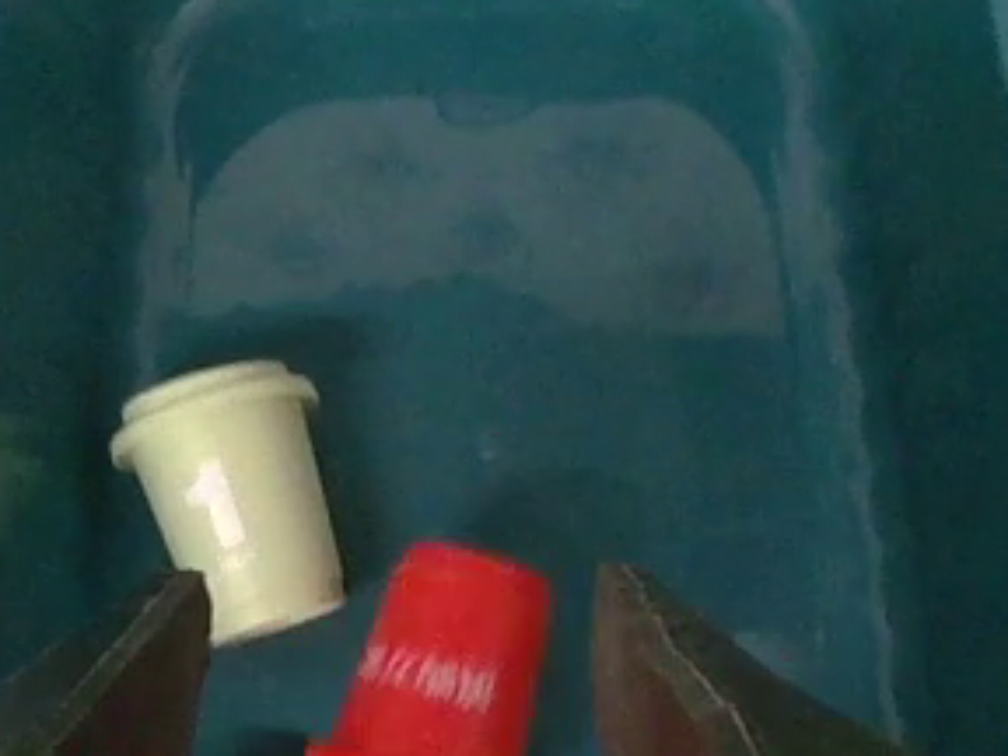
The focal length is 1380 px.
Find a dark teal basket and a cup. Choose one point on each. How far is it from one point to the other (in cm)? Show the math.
Dark teal basket: pixel (516, 50), depth ≈ 28.0 cm
Cup: pixel (215, 439), depth ≈ 22.9 cm
Offset across the image ≈ 9.6 cm
Depth offset = 28.0 − 22.9 = 5.1 cm
Distance = √(offset across the image² + depth offset²) = √(9.6² + 5.1²) = 10.9 cm
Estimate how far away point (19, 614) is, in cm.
21.2
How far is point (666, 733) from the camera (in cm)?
10.9
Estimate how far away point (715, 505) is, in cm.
25.2
